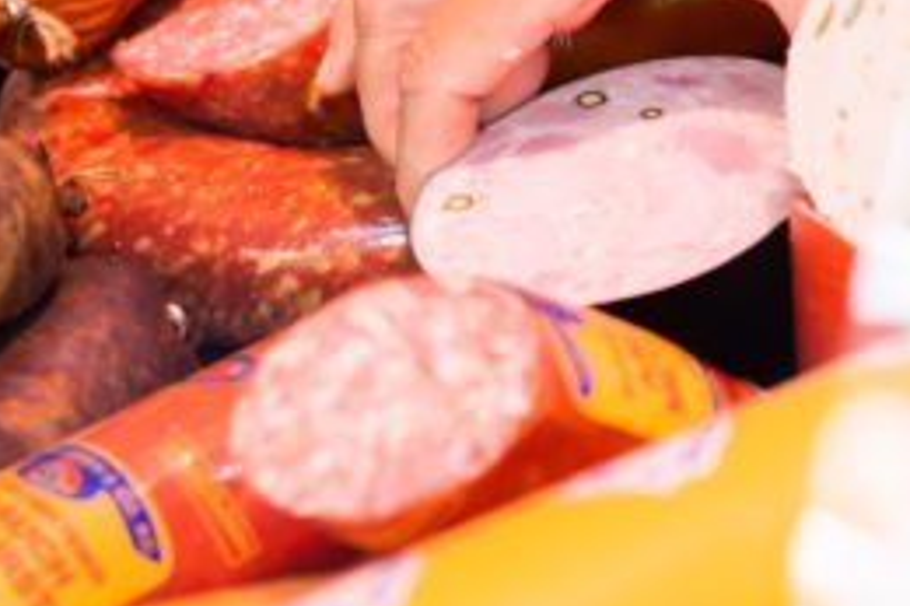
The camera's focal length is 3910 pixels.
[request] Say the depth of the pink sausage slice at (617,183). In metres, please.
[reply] approximately 0.88m
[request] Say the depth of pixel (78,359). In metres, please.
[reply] approximately 0.87m
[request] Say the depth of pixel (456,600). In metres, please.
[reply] approximately 0.72m
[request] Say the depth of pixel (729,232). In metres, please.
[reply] approximately 0.85m
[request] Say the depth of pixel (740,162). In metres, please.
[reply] approximately 0.88m
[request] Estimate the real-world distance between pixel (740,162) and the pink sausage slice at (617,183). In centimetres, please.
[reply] approximately 3cm
